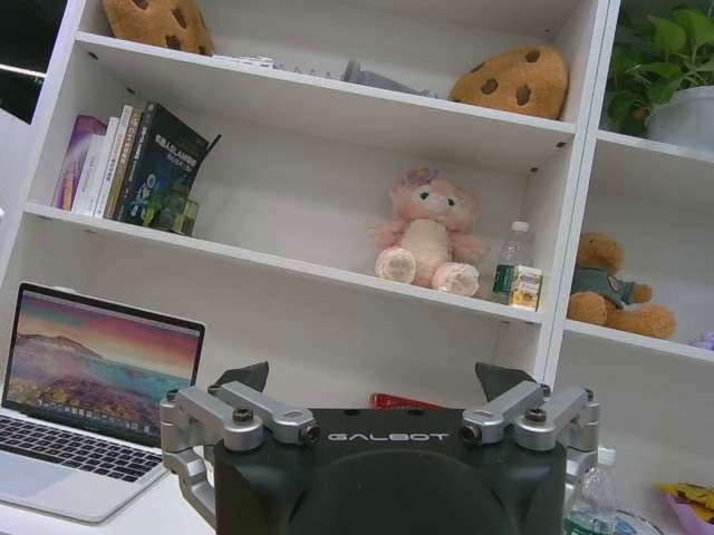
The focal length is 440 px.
**Estimate how far from the lens the spot at (x=25, y=198) is.**
802 mm.

**Estimate how far from the lens the spot at (x=484, y=245) is.**
880 mm.

**Estimate how far from the lens the spot at (x=247, y=305) is.**
1005 mm.

**Estimate how far from the lens the spot at (x=232, y=17) is.**
1073 mm.

**Estimate how far from the lens the spot at (x=427, y=154) is.**
1003 mm.

**Estimate how far from the lens the spot at (x=611, y=368) is.**
968 mm.

**i need the depth for the spot at (x=360, y=200)**
1019 mm.

